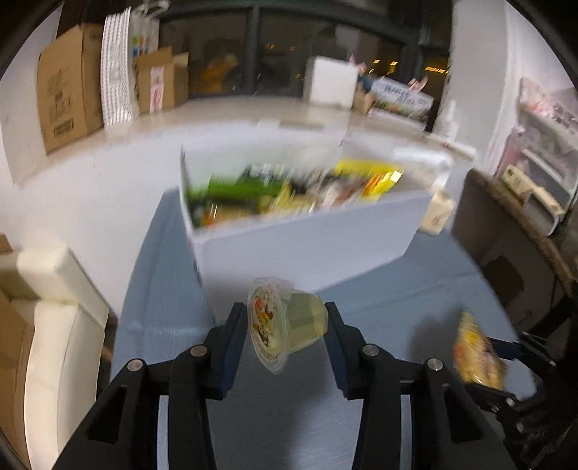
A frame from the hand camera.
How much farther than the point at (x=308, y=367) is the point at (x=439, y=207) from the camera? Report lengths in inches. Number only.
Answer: 5.2
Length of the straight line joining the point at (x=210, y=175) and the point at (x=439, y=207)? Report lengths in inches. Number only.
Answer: 15.5
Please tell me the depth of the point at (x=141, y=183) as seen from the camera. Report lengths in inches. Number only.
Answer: 14.7
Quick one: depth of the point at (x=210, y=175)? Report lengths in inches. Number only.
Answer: 12.1
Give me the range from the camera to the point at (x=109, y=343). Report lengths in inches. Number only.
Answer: 25.7
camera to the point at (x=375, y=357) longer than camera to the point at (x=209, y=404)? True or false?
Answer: False
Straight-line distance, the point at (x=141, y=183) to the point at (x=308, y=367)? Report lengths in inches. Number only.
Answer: 17.5
